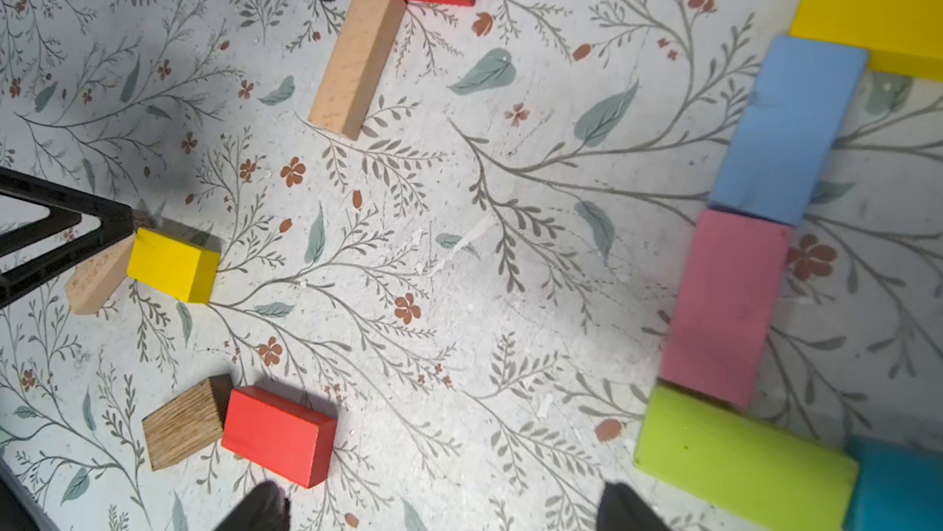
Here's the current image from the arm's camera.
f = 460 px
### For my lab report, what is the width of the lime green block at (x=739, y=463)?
Approximately 3.0 centimetres.

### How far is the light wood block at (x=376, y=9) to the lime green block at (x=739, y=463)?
Approximately 24.3 centimetres.

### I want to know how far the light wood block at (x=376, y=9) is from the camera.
Approximately 23.8 centimetres.

